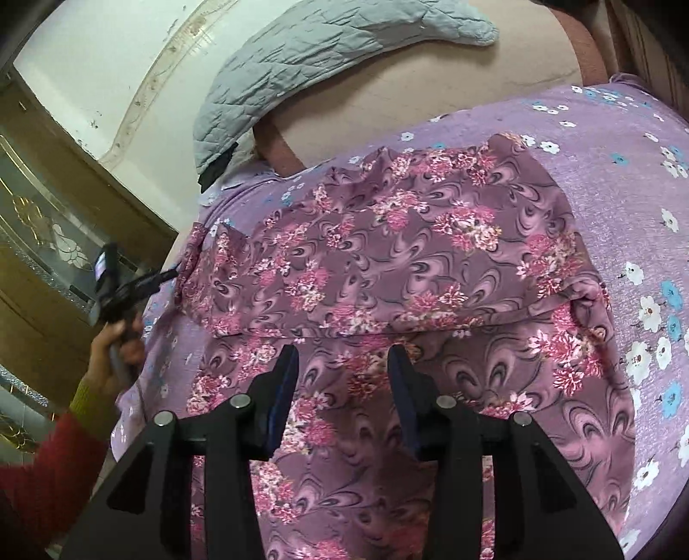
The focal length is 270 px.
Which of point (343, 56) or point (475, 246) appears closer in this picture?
point (475, 246)

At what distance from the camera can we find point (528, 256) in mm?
163

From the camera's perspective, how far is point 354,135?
442 mm

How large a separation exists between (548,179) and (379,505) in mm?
281

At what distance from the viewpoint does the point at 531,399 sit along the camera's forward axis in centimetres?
11.9

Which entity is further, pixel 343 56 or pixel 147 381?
pixel 147 381

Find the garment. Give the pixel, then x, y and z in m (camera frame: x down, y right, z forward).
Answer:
(388, 267), at (-0.014, 0.040, 0.231)

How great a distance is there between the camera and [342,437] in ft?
0.56

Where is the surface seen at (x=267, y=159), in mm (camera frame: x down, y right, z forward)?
(-287, -173, 548)

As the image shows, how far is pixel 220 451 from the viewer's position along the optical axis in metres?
0.05

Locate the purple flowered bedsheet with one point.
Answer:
(637,142)

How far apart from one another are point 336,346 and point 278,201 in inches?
14.00

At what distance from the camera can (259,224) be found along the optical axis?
40.5 cm

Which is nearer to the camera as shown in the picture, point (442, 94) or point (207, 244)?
point (442, 94)

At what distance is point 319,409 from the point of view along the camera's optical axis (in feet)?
0.64

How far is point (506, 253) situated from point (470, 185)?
3.38 inches

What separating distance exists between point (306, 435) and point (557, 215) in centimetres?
26.4

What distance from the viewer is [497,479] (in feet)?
0.21

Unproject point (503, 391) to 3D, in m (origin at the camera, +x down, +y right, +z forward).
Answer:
(0.066, 0.099, 0.131)

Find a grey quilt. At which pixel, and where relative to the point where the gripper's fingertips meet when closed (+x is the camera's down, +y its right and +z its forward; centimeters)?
(327,56), offset (-39.0, -2.4, 17.0)
